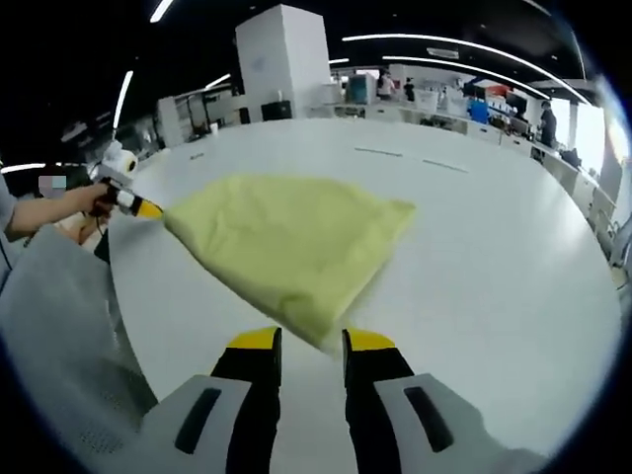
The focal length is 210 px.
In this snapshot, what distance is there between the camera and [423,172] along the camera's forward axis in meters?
0.348

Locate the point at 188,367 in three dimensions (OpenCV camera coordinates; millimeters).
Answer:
(-97, 102, 120)

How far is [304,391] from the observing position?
10.7cm

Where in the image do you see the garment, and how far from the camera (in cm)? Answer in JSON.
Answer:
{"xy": [287, 248], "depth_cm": 21.8}

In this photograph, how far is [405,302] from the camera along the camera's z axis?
151 millimetres

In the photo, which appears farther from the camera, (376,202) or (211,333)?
(376,202)

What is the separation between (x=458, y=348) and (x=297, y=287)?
0.140 m

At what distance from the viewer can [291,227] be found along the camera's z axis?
0.808ft

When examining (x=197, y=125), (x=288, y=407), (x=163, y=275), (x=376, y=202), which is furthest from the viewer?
(x=197, y=125)

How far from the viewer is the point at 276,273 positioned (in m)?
0.192

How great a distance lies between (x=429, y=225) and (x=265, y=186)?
26.8 centimetres

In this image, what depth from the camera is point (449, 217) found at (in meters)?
0.230

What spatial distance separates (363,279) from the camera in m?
0.169

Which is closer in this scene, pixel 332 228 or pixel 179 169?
pixel 332 228

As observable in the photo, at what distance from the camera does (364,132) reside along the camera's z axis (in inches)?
25.89

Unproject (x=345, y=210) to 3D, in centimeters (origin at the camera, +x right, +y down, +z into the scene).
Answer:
(4.2, -3.4, 25.7)

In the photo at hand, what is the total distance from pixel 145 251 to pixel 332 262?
0.938 ft

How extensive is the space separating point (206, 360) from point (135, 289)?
159 millimetres
